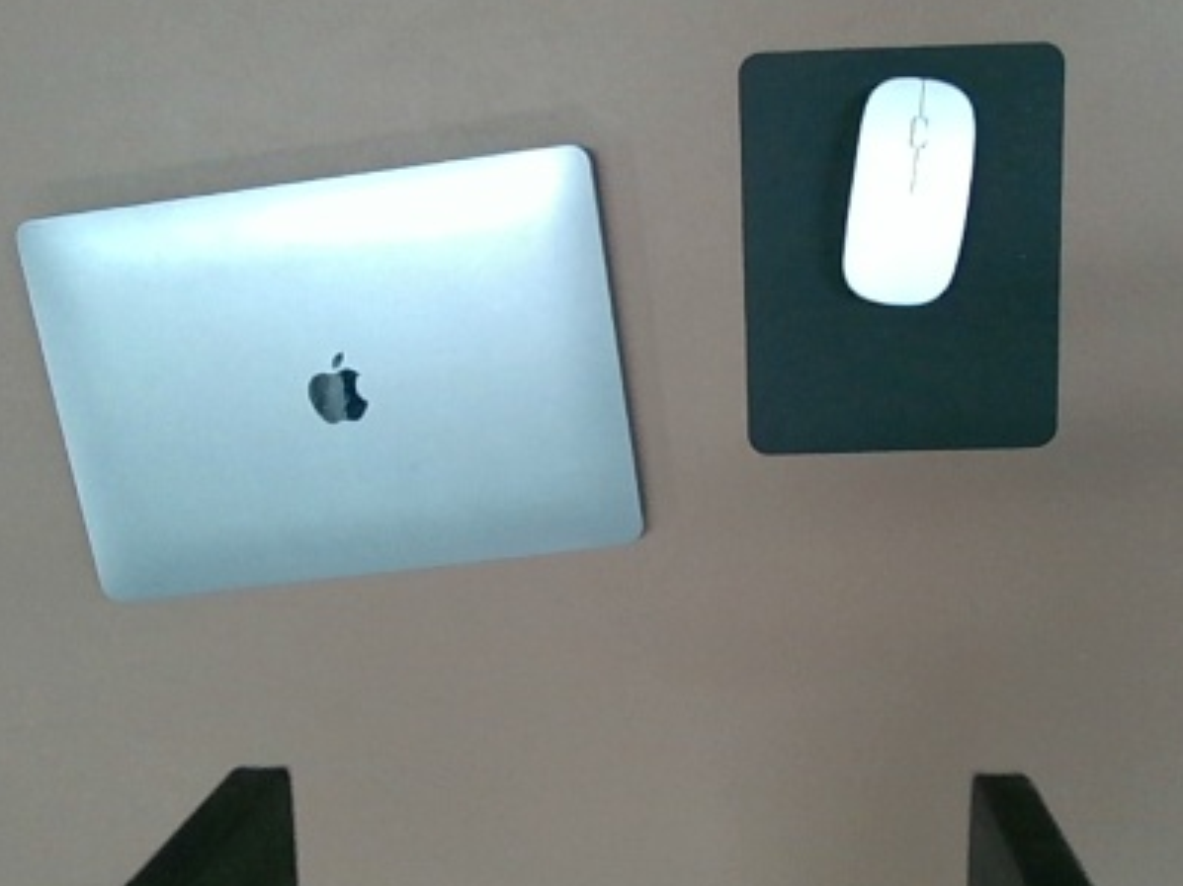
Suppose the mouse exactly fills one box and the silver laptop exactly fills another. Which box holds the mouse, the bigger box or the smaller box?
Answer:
the smaller box
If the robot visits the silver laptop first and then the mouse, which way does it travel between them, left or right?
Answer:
right
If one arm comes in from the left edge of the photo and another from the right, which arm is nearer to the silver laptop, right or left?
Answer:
left
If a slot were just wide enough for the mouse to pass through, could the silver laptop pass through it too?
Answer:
no
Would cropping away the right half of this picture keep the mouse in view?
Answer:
no
